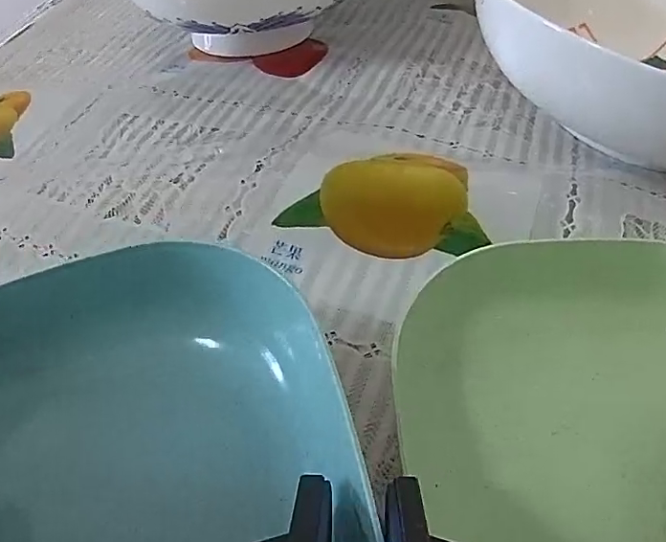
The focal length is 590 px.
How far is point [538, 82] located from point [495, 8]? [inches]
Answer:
They're about 1.5 inches apart.
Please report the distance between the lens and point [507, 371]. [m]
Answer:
0.183 metres, roughly.
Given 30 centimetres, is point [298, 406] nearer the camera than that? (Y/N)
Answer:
Y
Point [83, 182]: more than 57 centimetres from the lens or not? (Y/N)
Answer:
N
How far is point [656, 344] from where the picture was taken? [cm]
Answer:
Roughly 18.8 centimetres from the viewpoint.
